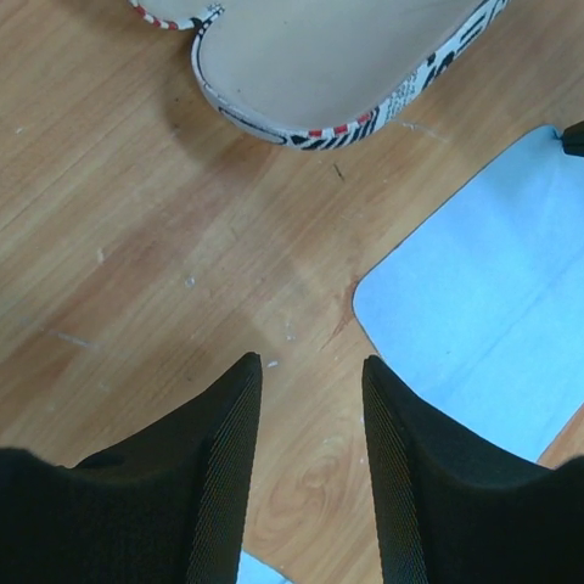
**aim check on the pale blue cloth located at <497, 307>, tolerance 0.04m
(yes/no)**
no

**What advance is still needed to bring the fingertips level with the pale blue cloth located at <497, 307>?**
0.063m

